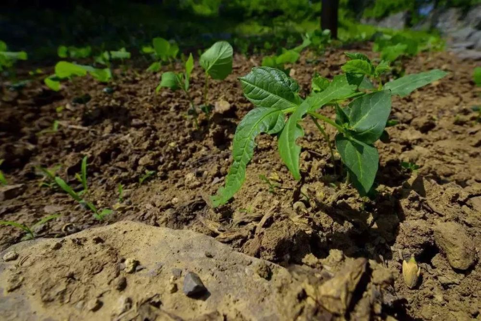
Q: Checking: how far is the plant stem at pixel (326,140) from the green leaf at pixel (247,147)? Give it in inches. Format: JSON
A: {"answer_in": 3.3}
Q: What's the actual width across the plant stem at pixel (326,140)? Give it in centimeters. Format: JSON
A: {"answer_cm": 0.4}
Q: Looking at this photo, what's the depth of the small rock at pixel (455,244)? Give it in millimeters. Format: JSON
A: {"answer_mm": 264}
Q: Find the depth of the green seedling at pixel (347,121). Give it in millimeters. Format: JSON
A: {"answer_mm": 274}
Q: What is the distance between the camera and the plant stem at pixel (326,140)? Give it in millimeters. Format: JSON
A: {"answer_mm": 313}
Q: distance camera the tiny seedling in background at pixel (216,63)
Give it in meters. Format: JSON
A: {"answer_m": 0.403}
